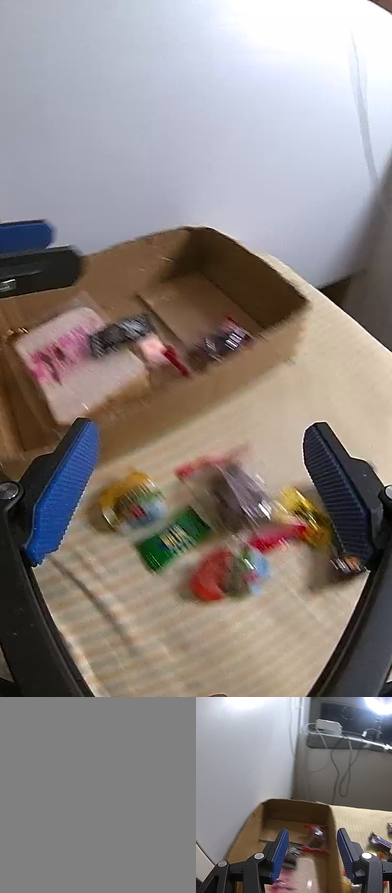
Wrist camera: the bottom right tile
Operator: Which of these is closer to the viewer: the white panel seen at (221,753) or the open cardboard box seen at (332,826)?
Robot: white panel
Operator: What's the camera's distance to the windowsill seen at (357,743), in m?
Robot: 0.545
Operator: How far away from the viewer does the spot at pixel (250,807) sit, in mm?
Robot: 278
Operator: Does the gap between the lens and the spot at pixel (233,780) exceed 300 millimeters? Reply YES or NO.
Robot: NO
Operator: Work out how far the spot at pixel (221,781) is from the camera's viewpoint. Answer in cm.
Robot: 17.6
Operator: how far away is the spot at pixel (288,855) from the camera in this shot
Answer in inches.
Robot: 7.7
